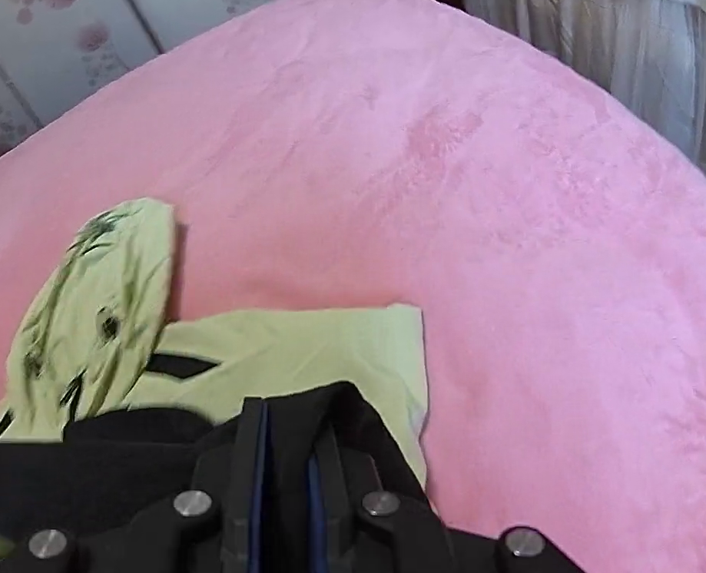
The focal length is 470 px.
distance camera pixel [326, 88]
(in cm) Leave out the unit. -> 64.9
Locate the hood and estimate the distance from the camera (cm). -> [104, 296], 44.3 cm
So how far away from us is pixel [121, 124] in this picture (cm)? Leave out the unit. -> 90.3
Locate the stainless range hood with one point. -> Not visible
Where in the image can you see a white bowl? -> Can't see any white bowl
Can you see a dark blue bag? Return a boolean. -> False
